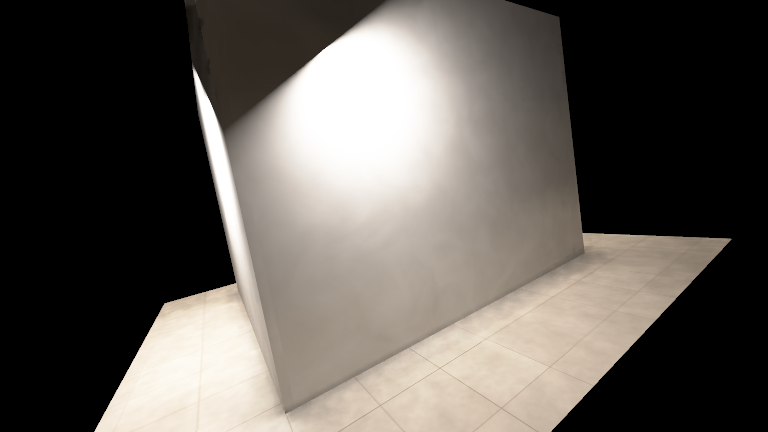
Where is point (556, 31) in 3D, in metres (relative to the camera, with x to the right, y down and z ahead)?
(1.718, -1.837, 2.851)

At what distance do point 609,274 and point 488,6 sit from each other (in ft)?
8.087

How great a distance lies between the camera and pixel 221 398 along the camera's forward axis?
5.550 ft

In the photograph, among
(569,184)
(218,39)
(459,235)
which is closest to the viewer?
(218,39)

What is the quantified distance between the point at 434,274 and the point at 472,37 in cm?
183.9

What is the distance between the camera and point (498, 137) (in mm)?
2374

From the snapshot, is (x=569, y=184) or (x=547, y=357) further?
(x=569, y=184)

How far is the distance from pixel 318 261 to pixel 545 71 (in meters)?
2.771

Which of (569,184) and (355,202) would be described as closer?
(355,202)

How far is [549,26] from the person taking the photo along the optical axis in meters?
2.786

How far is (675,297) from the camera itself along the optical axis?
1932mm

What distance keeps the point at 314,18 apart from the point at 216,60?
0.590m

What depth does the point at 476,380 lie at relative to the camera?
1479 mm

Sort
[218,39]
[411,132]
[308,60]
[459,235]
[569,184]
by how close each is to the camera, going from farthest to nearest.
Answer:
[569,184]
[459,235]
[411,132]
[308,60]
[218,39]

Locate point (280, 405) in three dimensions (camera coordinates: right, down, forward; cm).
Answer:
(-55.9, 102.3, 154.5)

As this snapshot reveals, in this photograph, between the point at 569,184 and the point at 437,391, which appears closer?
the point at 437,391

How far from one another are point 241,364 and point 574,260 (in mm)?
3161

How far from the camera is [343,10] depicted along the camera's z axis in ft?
5.454

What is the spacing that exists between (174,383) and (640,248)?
14.006 feet

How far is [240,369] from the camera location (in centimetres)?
197.1

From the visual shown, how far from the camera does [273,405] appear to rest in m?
1.555

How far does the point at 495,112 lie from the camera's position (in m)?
2.357

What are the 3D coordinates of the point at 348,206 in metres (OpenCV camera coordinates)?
(-0.207, -0.055, 1.668)
